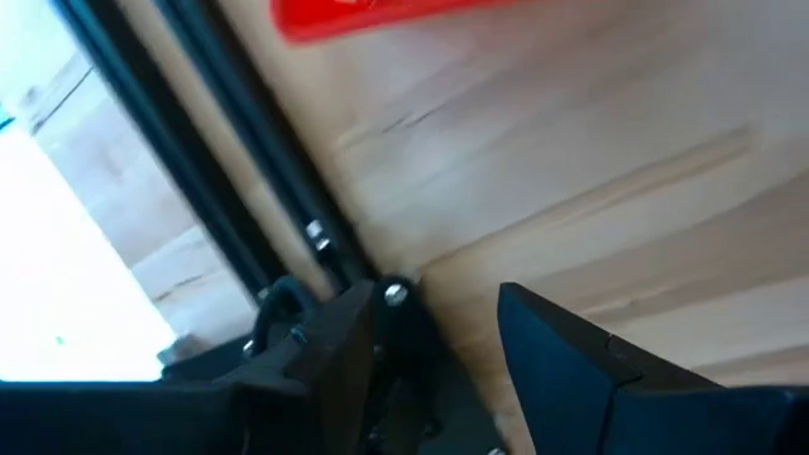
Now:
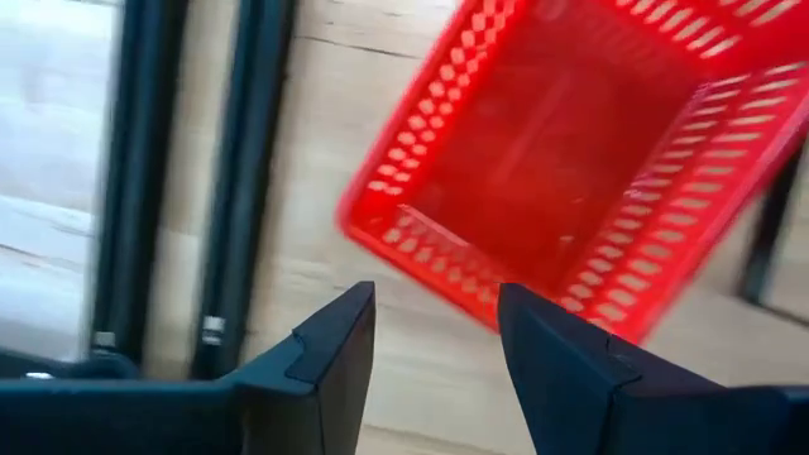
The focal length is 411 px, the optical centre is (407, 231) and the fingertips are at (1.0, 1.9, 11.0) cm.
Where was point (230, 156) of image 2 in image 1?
[226, 97]
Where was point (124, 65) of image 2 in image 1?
[121, 96]
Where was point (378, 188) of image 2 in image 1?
out of view
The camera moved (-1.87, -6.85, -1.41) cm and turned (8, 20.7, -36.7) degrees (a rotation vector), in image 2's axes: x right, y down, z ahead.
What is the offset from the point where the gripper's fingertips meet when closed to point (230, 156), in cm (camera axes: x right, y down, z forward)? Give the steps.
In image 1: (226, 97)
Lens distortion: small
Without the rotation = (226, 97) rotated by (-8, -20.7, 36.7) degrees = (166, -7)
Shift in y = -7 - 156 = -163 px
Pixels from centre = -7 - 231 = -238 px
Depth = (focal length * move down - pixels from centre * move ahead) / shift = (411 * (-6.85) - (-238) * (-1.41)) / (-163) = (-2815.35 - 335.58) / (-163) = -3150.93 / (-163) = 19.3 cm
Right of the camera = (x - centre x) * depth / focal length = (230 - 407) * 19.3 / 411 = -8.3 cm
Down from the camera = (y - centre y) * depth / focal length = (156 - 231) * 19.3 / 411 = -3.5 cm
Offset = (right, down, depth) - fingertips = (-8.3, -3.5, 19.3) - (1.0, 1.9, 11.0) = (-9.3, -5.4, 8.3) cm
Would closing now pinch that exact spot? no
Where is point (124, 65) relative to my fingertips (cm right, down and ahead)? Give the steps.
In image 1: (121, 96)
Lens distortion: small
Without the rotation = (121, 96) rotated by (-8, -20.7, 36.7) degrees = (49, -108)
Shift in y = -108 - 65 = -173 px
Pixels from centre = -108 - 231 = -339 px
Depth = (focal length * move down - pixels from centre * move ahead) / shift = (411 * (-6.85) - (-339) * (-1.41)) / (-173) = (-2815.35 - 477.99) / (-173) = -3293.34 / (-173) = 19.0 cm
Right of the camera: about -13.3 cm
Down from the camera: about -7.8 cm
Offset = (right, down, depth) - fingertips = (-13.3, -7.8, 19.0) - (1.0, 1.9, 11.0) = (-14.3, -9.7, 8.0) cm
Would closing now pinch that exact spot? no
